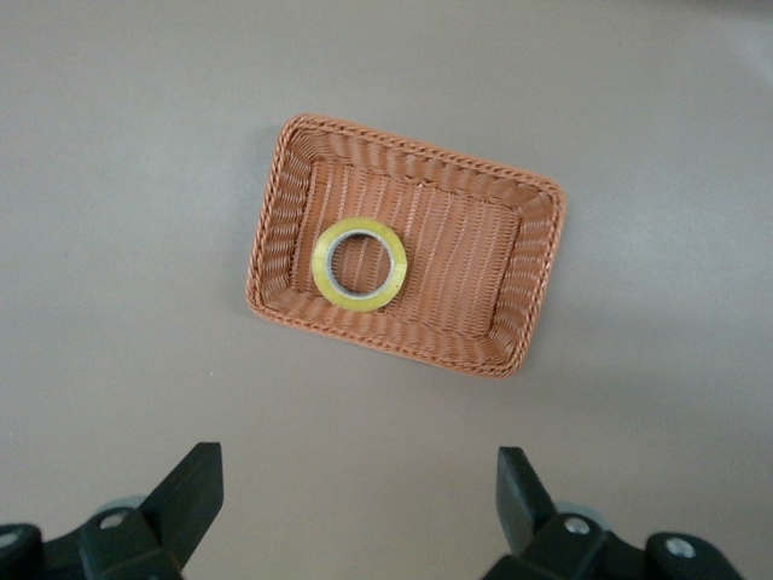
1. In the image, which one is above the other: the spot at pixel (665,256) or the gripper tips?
the spot at pixel (665,256)
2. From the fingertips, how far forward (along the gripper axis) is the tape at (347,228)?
0.417 meters
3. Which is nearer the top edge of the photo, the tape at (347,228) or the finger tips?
the tape at (347,228)
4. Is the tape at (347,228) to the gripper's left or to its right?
left
